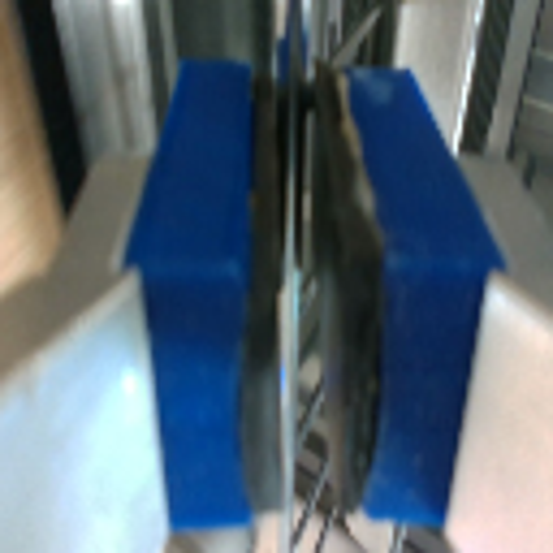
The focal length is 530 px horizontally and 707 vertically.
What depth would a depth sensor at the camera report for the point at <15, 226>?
6.4in
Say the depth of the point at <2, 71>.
5.8in
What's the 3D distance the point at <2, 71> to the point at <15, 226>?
1.4in
